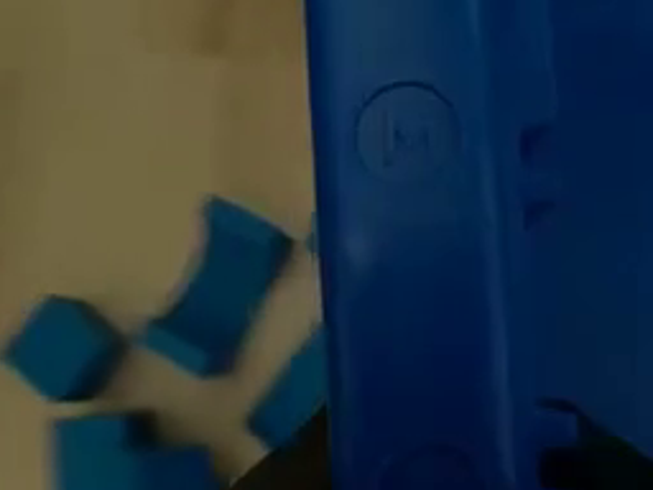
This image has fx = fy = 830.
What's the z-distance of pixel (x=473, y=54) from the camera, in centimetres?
7.5 cm
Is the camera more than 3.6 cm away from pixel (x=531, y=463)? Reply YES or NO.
YES
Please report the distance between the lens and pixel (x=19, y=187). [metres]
0.342 m
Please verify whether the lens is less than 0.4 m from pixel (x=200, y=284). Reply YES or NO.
YES
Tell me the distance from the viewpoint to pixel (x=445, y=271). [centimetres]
7.3 cm
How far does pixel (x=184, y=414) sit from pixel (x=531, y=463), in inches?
10.3 in
